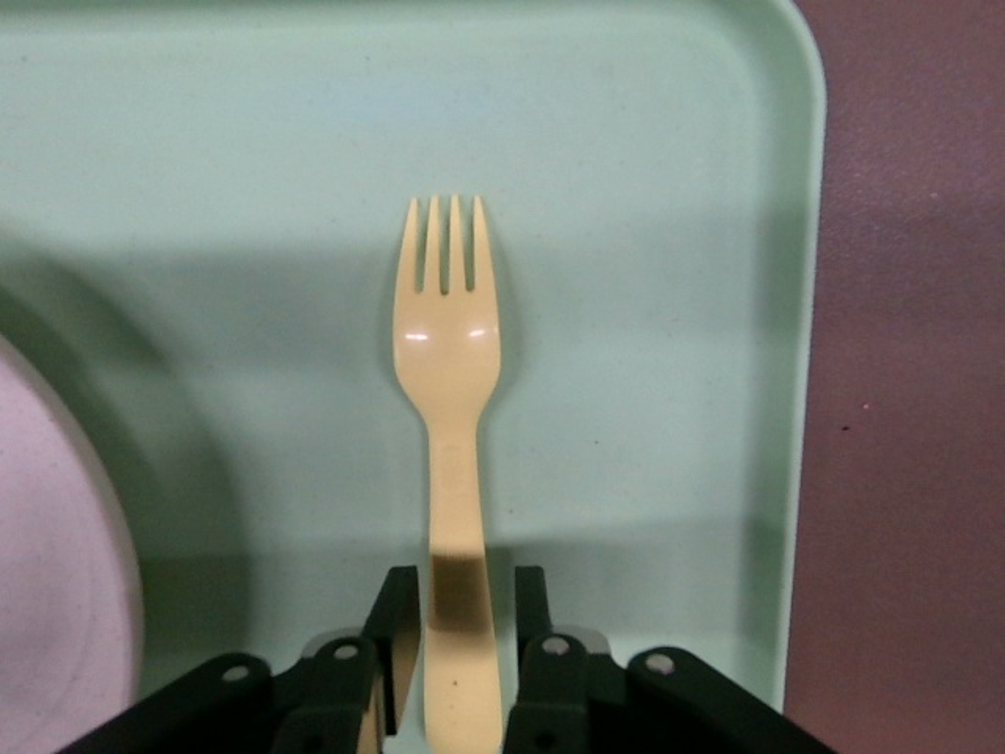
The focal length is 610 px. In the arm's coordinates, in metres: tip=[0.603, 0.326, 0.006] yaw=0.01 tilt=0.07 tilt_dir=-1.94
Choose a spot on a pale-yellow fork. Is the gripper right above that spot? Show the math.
Pale-yellow fork: at (448, 371)
Spot straight below the gripper: (466, 600)
Gap right in the picture ≈ -0.002 m
Gap up in the picture ≈ 0.064 m
Picture right, in the arm's axes = (cos(yaw), sin(yaw)) = (cos(0.01), sin(0.01)) = (1.000, 0.010)
Picture up, in the arm's axes = (-sin(yaw), cos(yaw)) = (-0.010, 1.000)
Move = gap right × picture right + gap up × picture up = -0.002 × (1.000, 0.010) + 0.064 × (-0.010, 1.000) = (-0.003, 0.064) m
Target = tip + move = (0.603, 0.326) + (-0.003, 0.064) = (0.600, 0.390) m
Length of the move = √((-0.003)² + 0.064²) = 0.064 m
Lined up (within 0.02 m)? 0.064 ≥ 0.02, so no
